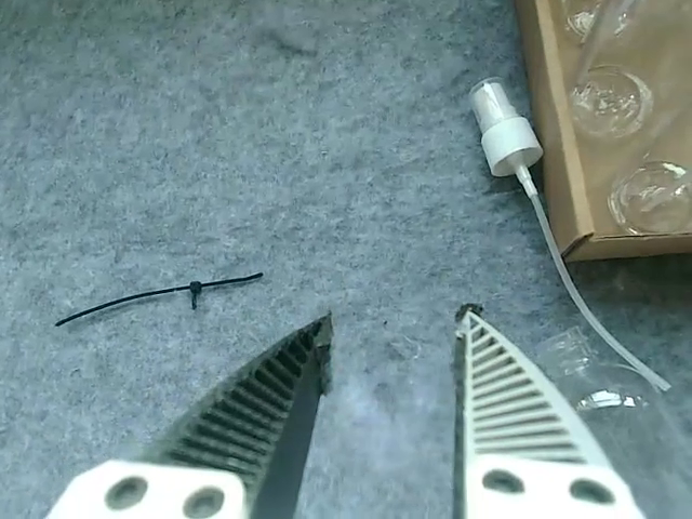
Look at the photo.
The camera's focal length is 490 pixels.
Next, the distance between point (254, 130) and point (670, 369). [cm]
21.9 cm
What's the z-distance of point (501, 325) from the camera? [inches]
8.4 in
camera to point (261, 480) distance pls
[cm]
8.2 cm
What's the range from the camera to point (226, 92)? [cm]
26.5 cm
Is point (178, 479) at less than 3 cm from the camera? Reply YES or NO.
NO
